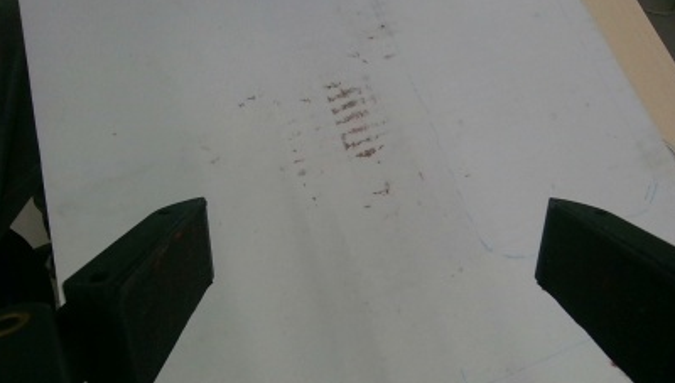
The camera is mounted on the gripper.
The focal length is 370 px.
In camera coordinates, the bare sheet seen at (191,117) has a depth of 29.4 centimetres.
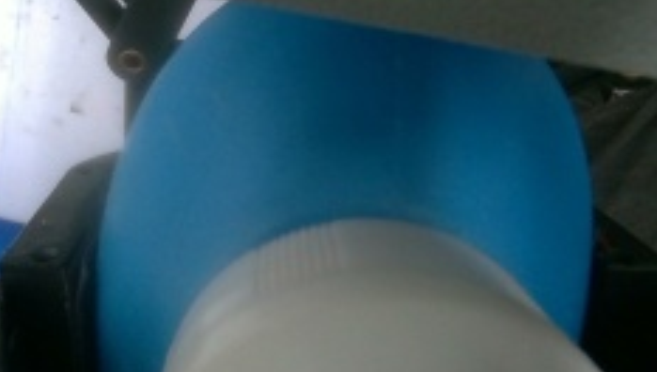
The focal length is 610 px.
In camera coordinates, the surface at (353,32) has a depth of 6.7 centimetres.
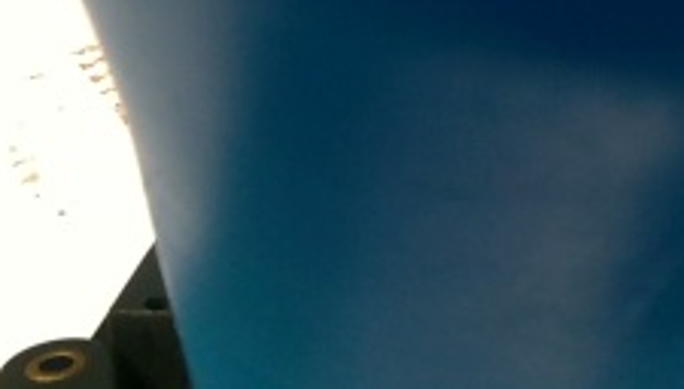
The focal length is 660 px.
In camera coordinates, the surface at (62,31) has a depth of 30.0 centimetres.
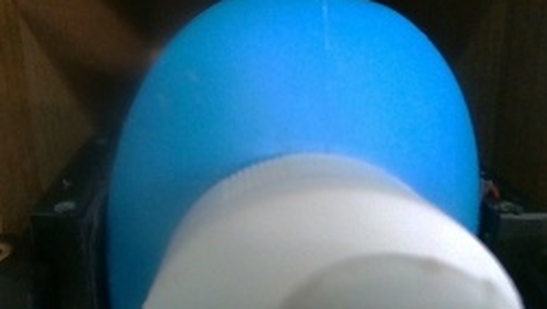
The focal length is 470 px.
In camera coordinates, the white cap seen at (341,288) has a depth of 5.0 centimetres.
